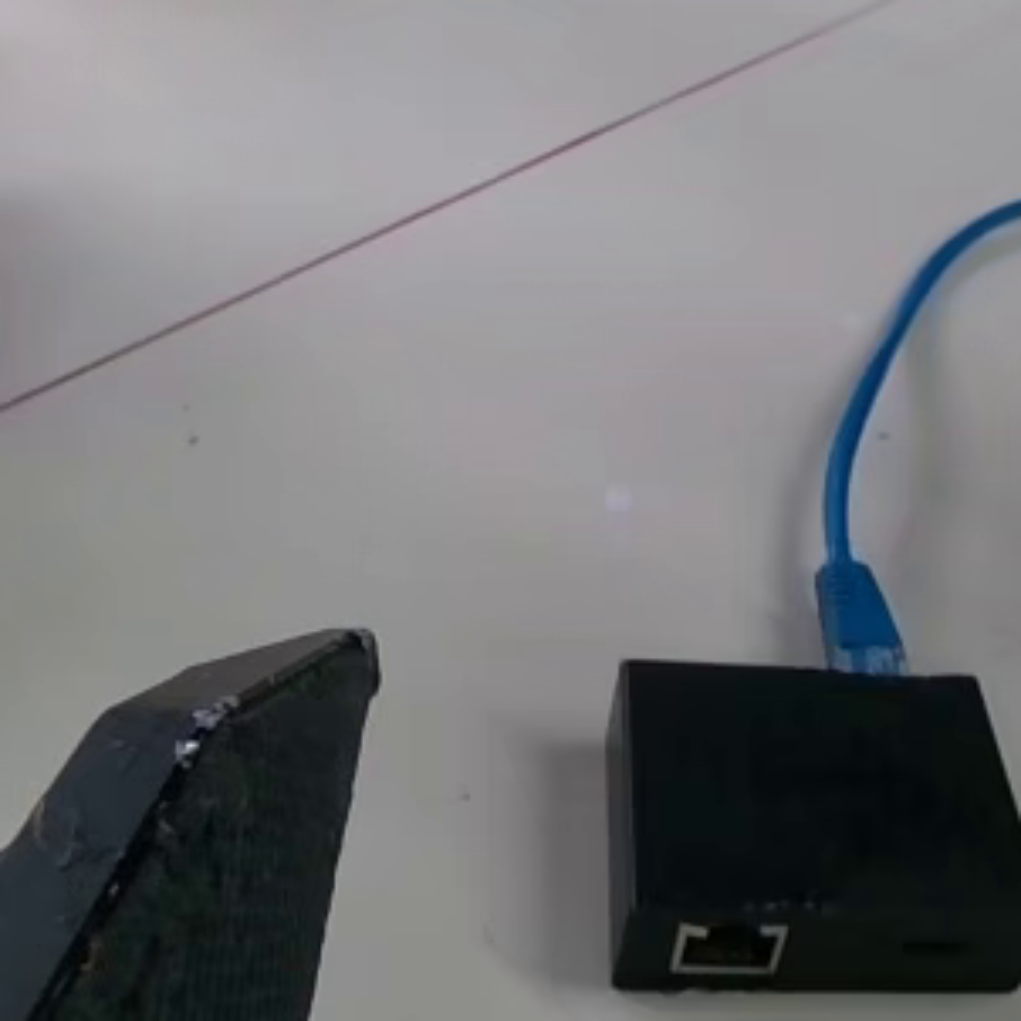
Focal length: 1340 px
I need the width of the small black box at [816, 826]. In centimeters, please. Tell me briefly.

About 5.2 cm.

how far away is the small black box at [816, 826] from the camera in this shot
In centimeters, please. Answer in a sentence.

I'd estimate 16.7 cm.

